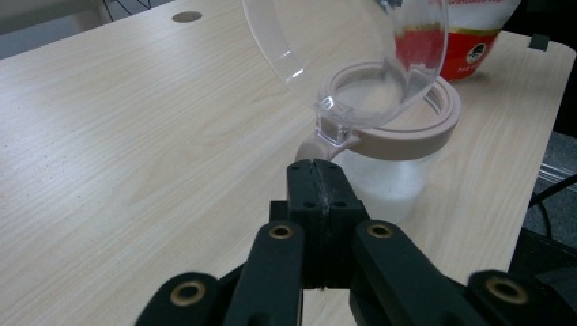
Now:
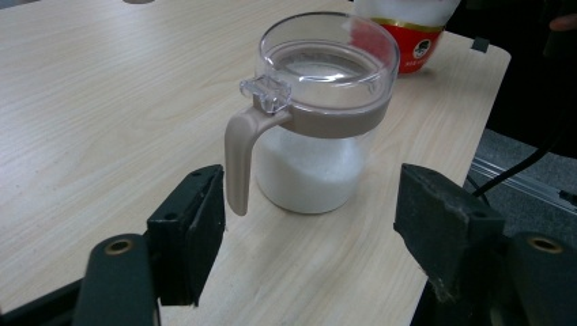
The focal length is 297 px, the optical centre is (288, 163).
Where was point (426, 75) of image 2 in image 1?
[479, 79]
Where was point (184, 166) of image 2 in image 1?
[243, 181]
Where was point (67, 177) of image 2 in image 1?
[139, 193]
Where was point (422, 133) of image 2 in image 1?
[480, 143]
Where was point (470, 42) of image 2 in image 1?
[526, 40]
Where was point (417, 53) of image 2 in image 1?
[470, 58]
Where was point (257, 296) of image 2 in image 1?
[323, 313]
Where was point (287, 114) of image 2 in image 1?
[356, 138]
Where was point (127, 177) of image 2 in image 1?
[191, 193]
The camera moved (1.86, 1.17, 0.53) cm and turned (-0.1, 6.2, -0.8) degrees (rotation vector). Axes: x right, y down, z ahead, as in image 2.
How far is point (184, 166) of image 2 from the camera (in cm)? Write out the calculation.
Match in image 1: (243, 181)
Lens distortion: small
Without the rotation = (243, 181) rotated by (0.1, -6.2, 0.8) degrees = (209, 180)
Disparity in x = 209 − 184 = 25 px
Pixels from centre = 209 − 288 = -79 px
Depth = (focal length × move right − pixels from centre × move ahead) ÷ disparity = (297 × 1.86 − (-79) × 0.53) ÷ 25 = (552.42 − (-41.87)) ÷ 25 = 594.29 ÷ 25 = 23.8 cm
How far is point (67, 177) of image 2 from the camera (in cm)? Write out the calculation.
Match in image 1: (139, 193)
Lens distortion: small
Without the rotation = (139, 193) rotated by (0.1, -6.2, 0.8) degrees = (96, 192)
Disparity in x = 96 − 67 = 29 px
Pixels from centre = 96 − 288 = -192 px
Depth = (focal length × move right − pixels from centre × move ahead) ÷ disparity = (297 × 1.86 − (-192) × 0.53) ÷ 29 = (552.42 − (-101.76)) ÷ 29 = 654.18 ÷ 29 = 22.6 cm
